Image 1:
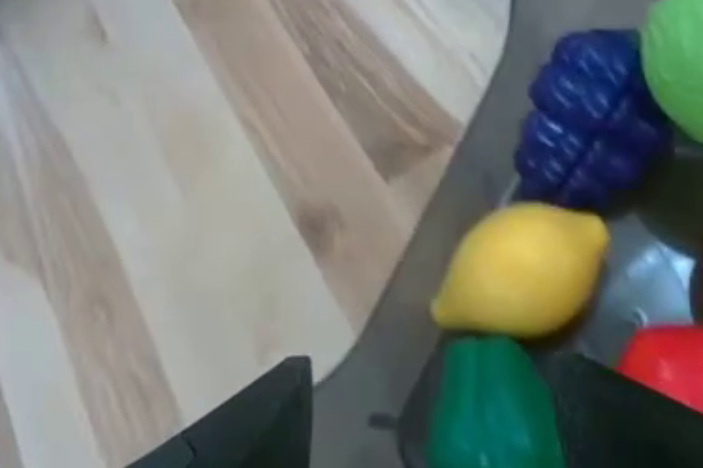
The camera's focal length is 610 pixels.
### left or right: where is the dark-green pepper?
Right

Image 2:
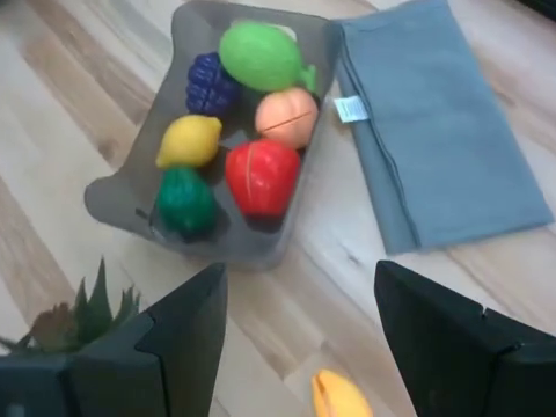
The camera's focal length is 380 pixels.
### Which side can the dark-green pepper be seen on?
Left

